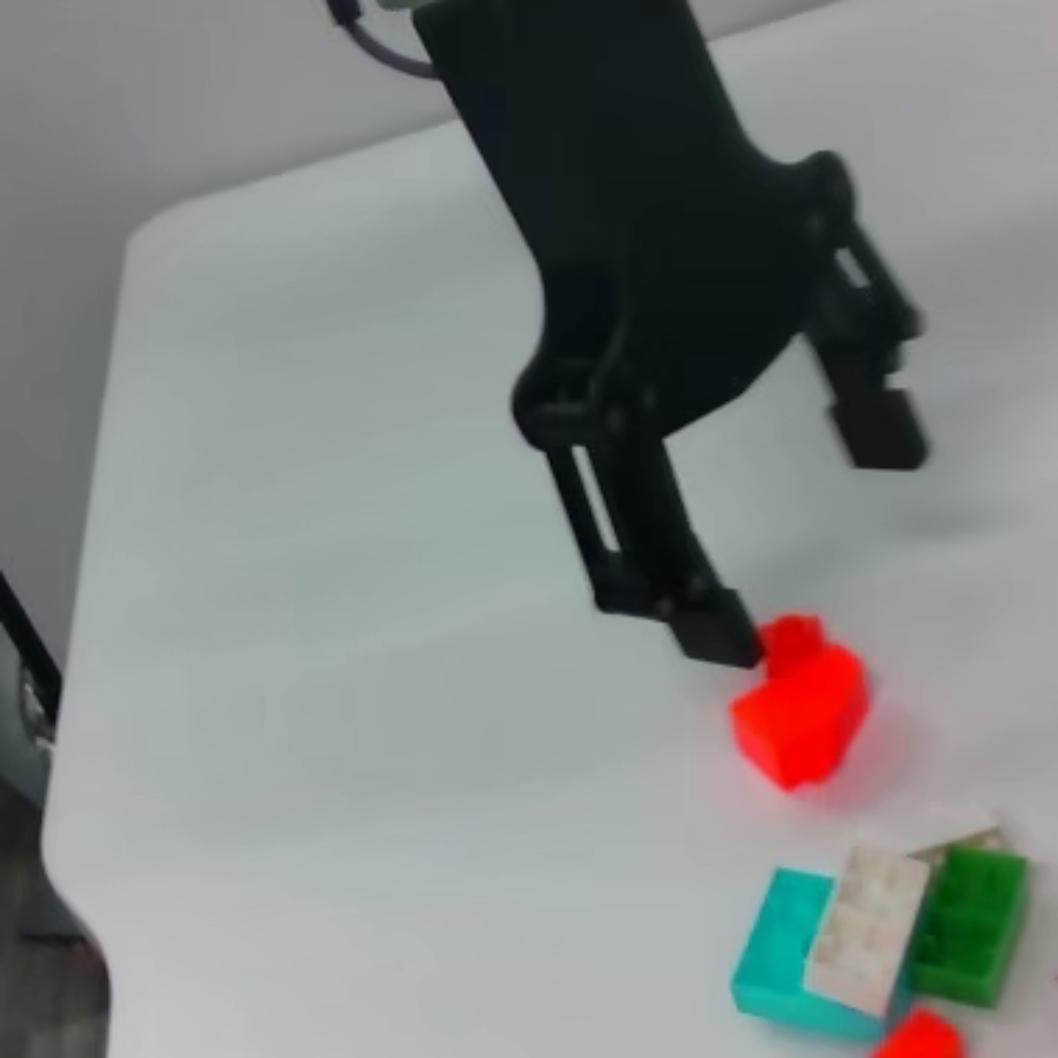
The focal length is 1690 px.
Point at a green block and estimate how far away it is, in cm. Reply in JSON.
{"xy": [970, 925], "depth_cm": 33.7}
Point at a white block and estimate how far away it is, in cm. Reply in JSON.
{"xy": [872, 911], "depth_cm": 33.2}
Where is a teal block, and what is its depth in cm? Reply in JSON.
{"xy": [766, 981], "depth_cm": 33.7}
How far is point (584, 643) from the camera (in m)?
0.446
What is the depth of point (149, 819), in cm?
44.6
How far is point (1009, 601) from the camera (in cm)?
41.2
